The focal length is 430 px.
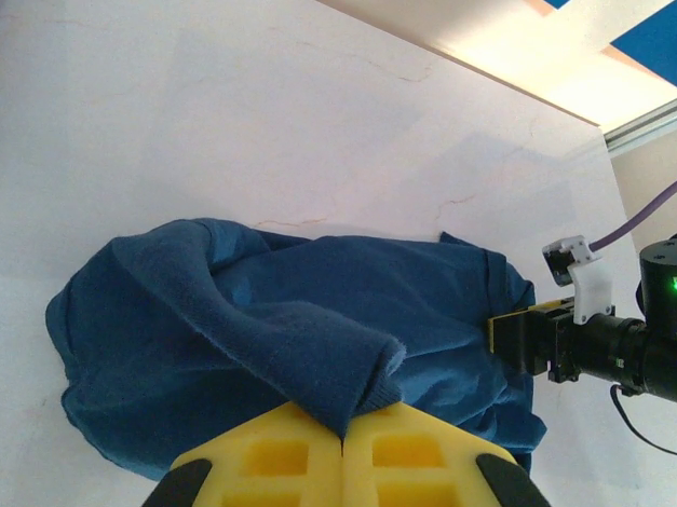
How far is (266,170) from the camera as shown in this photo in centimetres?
39.4

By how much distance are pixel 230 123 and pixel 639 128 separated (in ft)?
2.618

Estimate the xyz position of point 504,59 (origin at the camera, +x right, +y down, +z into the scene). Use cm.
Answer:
(24.6, -28.6, 62.3)

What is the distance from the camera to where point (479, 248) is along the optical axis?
0.489 meters

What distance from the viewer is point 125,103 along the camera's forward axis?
34.3 cm

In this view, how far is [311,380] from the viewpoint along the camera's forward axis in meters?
0.081

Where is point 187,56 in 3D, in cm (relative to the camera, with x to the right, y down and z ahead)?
(-13.8, -18.0, 38.4)

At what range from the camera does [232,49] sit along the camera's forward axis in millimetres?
413

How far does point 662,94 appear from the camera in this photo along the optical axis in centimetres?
73.1

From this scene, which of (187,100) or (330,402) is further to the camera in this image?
(187,100)

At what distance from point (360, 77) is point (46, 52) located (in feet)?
1.014

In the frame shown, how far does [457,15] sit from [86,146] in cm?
46.5

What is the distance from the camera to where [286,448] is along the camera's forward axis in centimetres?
7.2

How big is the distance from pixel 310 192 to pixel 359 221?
2.33 inches

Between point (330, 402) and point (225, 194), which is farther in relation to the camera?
point (225, 194)

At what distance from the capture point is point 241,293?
0.306 m

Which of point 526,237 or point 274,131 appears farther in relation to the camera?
point 526,237

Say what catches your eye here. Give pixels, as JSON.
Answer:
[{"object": "navy cloth", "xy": [294, 330]}]
